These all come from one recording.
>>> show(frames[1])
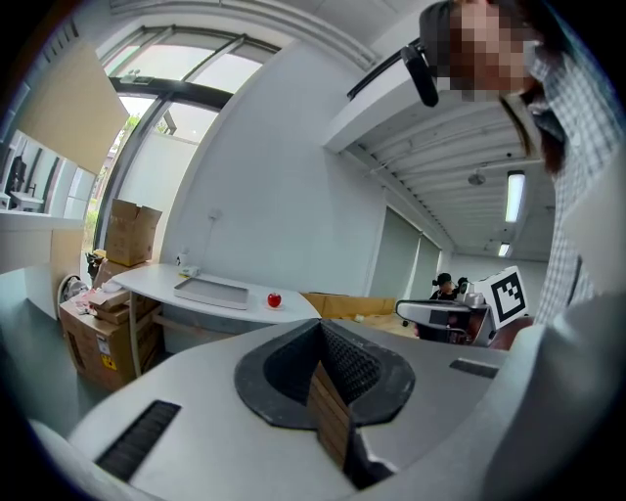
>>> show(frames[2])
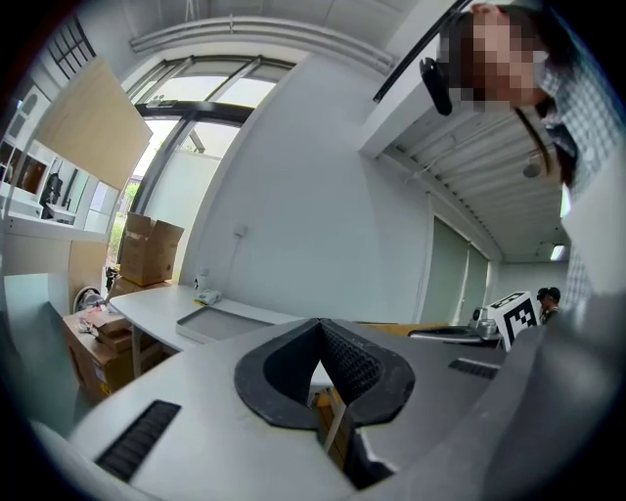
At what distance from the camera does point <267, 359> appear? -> It's about 0.06 m away.
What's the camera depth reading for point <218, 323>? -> Around 0.53 m.
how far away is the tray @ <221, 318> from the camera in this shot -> Looks like 0.58 m.
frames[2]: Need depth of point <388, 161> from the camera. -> Roughly 1.44 m.
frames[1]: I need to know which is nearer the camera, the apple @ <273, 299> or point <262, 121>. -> That would be the apple @ <273, 299>.
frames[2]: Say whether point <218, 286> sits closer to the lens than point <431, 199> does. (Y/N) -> Y
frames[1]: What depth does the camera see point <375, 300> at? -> 2.10 m or so.
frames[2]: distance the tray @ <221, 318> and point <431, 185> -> Close to 2.47 m.
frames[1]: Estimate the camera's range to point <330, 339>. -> I'd say 0.09 m.
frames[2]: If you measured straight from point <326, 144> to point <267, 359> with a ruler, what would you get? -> ~1.64 m
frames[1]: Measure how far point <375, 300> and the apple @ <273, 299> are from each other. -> Looks like 1.81 m.
